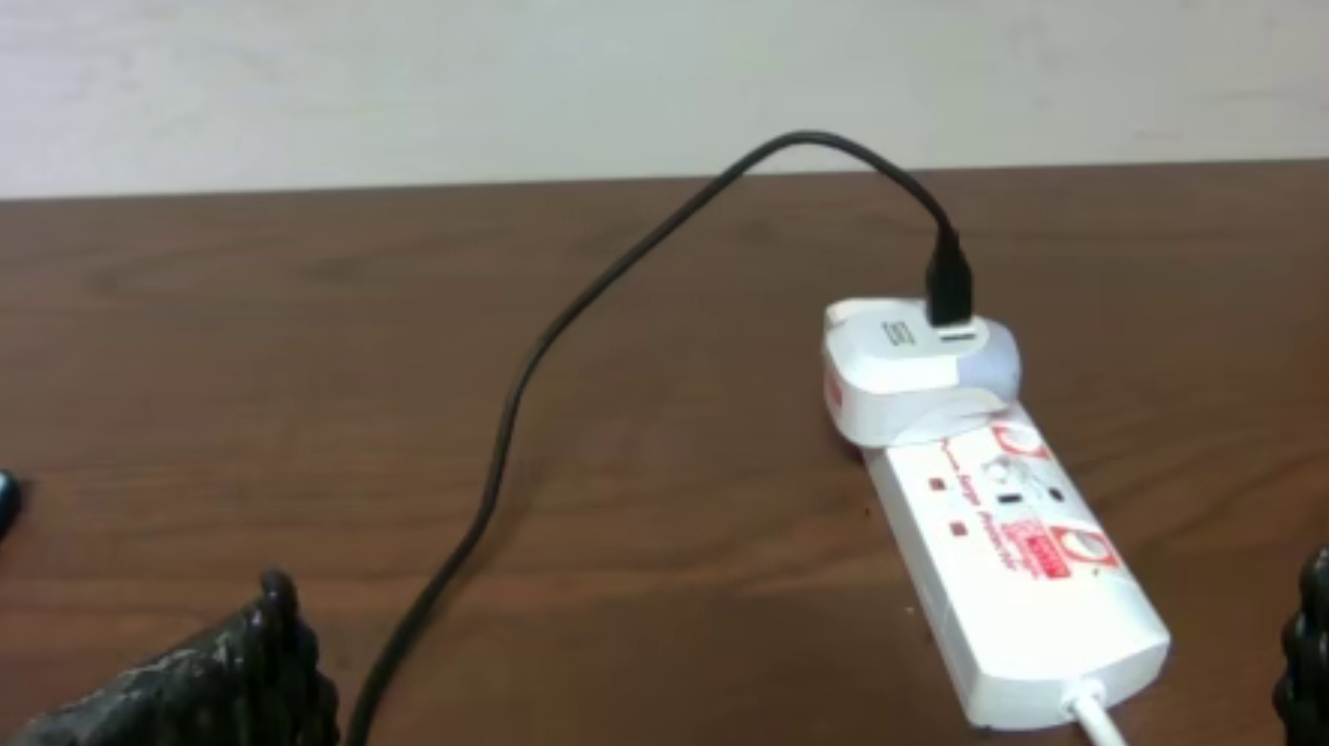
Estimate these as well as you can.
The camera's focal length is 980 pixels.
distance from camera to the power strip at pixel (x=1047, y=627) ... 11.3 in
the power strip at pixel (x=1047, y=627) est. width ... 2.6 in
